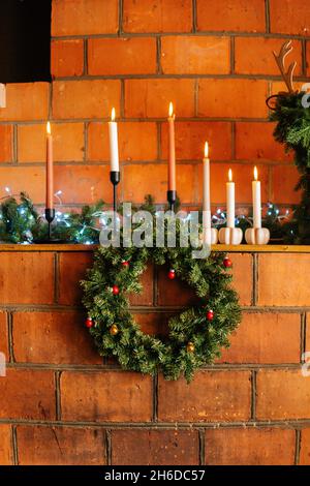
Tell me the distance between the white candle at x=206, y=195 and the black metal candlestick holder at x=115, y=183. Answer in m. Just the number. 0.26
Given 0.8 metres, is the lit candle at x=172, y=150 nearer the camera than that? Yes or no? no
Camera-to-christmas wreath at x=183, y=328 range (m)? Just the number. 1.79
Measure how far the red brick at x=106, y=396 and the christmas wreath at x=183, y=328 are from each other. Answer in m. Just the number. 0.29
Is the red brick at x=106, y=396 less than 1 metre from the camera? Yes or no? no
